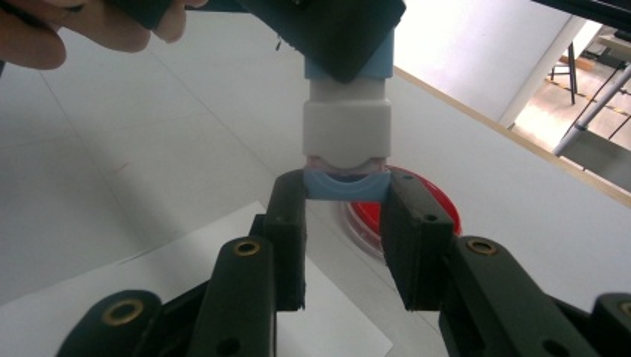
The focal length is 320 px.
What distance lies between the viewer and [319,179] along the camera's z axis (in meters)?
0.090

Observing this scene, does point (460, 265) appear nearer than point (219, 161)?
Yes

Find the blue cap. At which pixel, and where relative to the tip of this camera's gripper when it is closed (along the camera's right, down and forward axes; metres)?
(346, 185), offset (0.000, -0.005, -0.023)

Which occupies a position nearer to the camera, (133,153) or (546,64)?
(133,153)

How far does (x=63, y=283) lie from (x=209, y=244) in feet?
0.197

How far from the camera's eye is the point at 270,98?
302 mm

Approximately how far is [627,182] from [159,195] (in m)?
1.785

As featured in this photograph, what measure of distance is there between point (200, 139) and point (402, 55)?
1.708 metres

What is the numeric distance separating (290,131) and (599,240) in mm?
267

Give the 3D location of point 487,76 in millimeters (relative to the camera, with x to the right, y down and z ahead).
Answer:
(799, -470, 1491)

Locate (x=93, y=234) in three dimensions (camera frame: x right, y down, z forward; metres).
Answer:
(-0.105, 0.027, 0.152)

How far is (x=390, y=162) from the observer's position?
0.892ft

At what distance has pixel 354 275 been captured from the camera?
0.174 m

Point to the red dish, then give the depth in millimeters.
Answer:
[366, 214], 191 millimeters

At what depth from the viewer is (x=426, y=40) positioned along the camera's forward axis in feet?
5.311

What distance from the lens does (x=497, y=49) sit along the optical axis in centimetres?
143.2

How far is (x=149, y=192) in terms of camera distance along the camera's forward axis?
181 mm

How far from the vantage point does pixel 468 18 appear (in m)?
1.465
